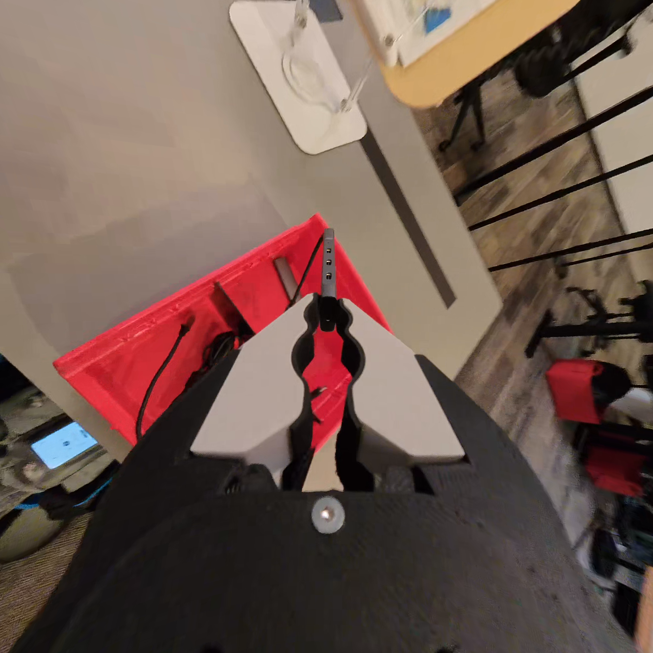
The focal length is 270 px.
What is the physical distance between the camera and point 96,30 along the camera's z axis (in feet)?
1.029

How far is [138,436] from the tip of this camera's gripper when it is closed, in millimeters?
238

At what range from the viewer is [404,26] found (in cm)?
30.5

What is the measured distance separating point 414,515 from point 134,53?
52.3cm

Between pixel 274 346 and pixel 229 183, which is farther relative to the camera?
pixel 229 183

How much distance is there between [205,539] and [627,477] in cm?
349.3

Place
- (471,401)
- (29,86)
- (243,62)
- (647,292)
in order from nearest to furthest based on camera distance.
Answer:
(471,401) → (29,86) → (243,62) → (647,292)

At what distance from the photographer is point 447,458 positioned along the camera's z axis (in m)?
0.063

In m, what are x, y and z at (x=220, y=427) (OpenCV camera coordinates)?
(-0.027, 0.025, 0.069)

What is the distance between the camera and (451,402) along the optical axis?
0.252 feet

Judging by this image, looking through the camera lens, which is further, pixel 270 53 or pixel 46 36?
pixel 270 53

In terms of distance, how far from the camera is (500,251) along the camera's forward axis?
2039mm

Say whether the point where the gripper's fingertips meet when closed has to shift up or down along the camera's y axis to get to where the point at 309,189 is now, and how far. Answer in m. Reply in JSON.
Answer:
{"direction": "up", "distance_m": 0.206}

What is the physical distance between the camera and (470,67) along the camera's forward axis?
0.316 meters

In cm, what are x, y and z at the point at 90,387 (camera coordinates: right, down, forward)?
(-21.5, 5.6, 24.9)

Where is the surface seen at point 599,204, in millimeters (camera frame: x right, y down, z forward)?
(3250, -1446, 3258)

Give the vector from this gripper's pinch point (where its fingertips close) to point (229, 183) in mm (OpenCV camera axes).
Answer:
(-134, -182, 226)

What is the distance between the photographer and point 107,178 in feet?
1.012

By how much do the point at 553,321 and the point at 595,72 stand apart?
2873 mm

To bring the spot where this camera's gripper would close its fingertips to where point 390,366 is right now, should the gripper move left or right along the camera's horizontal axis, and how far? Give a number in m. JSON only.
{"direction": "right", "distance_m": 0.021}

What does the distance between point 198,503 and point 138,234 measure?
35.7 centimetres

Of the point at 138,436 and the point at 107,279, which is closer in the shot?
the point at 138,436

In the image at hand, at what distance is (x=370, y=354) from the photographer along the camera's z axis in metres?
0.094

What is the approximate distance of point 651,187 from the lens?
10.113 ft

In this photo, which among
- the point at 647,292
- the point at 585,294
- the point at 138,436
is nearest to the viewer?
the point at 138,436

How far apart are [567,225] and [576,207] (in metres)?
0.385

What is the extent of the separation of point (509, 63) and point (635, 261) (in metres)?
4.275
